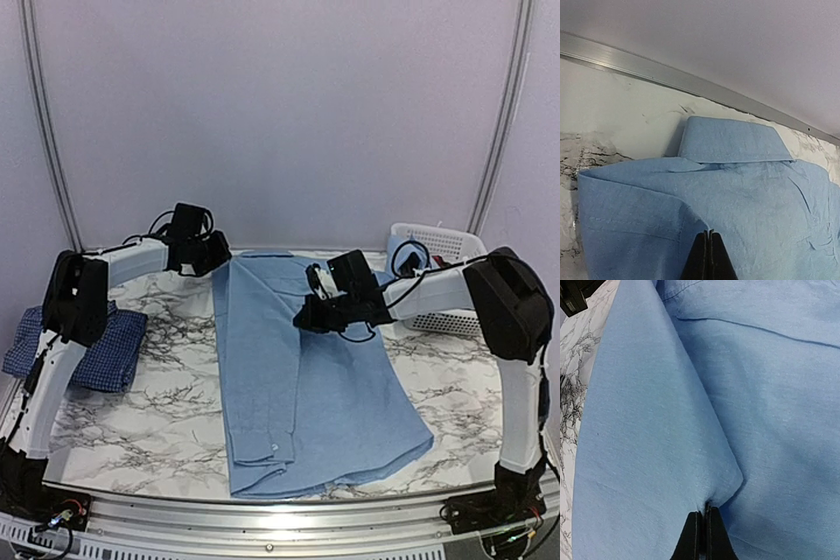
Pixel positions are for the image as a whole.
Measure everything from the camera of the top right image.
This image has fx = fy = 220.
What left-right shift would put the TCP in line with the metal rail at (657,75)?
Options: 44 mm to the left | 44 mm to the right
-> 44 mm to the left
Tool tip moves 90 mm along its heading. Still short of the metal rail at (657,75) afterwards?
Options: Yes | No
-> Yes
